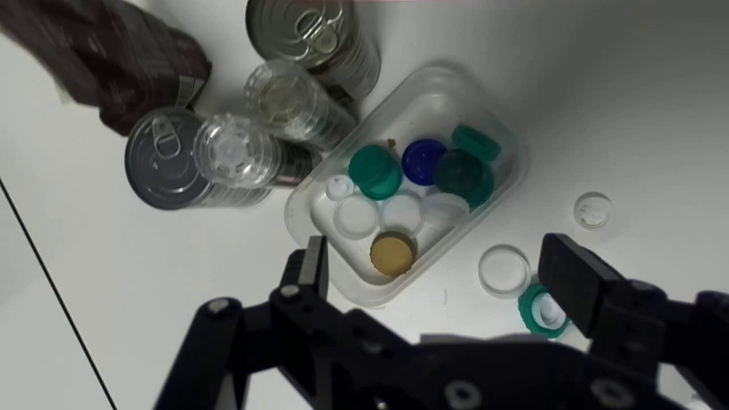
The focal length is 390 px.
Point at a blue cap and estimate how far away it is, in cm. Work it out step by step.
Position in the image: (424, 152)
Opposite edges: (413, 181), (429, 139)
Apparent size = √((429 - 413)² + (181 - 139)²) = 45 px
Physical size ≈ 3.8 cm
Depth = focal length × physical size / apparent size = 390 × 3.8 / 45 = 32.9 cm
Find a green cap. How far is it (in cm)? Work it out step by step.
Position in the image: (471, 141)
Opposite edges: (454, 131), (498, 156)
Apparent size = √((498 - 454)² + (156 - 131)²) = 51 px
Physical size ≈ 3.9 cm
Depth = focal length × physical size / apparent size = 390 × 3.9 / 51 = 29.8 cm
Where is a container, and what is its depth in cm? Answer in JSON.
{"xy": [439, 101], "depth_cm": 33.8}
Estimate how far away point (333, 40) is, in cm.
25.1
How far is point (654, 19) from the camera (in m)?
0.304
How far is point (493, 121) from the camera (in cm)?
32.8
